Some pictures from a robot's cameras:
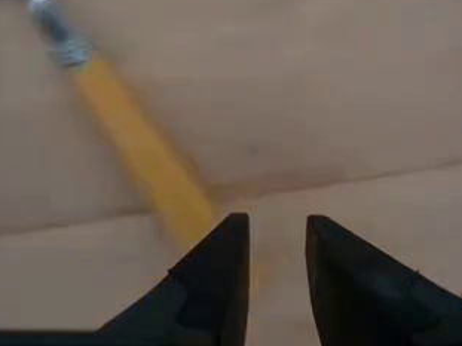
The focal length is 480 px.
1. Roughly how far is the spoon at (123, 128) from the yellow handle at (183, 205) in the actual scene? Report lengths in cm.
About 3.4 centimeters.
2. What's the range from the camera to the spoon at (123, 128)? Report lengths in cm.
It's 16.8 centimeters away.
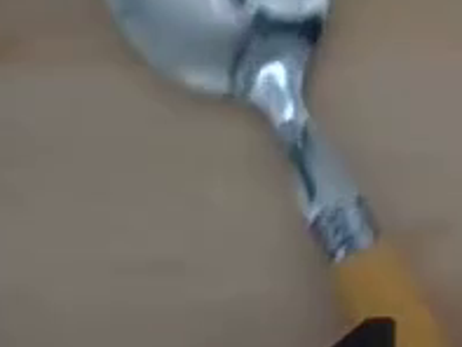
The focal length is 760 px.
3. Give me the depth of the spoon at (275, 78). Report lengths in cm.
15.2 centimeters.
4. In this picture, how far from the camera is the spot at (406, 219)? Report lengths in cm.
About 14.7 centimeters from the camera.
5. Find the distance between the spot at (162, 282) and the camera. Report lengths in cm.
About 15.7 centimeters from the camera.
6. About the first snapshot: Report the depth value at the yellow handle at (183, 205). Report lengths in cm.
17.0 centimeters or so.
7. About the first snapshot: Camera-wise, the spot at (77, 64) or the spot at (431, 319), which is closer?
Looks like the spot at (431, 319).
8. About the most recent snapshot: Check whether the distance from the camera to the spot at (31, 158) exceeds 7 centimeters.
yes
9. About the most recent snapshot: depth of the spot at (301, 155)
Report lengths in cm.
The spot at (301, 155) sits about 15.1 centimeters away.
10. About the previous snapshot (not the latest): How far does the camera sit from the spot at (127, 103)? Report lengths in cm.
I'd say 16.8 centimeters.
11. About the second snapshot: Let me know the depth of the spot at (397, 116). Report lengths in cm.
That's 15.1 centimeters.
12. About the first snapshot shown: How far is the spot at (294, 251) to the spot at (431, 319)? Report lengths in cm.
The distance is about 11.4 centimeters.
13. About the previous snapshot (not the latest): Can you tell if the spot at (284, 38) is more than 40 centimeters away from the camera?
no
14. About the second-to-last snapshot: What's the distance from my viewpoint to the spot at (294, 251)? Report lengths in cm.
Roughly 17.5 centimeters from the viewpoint.
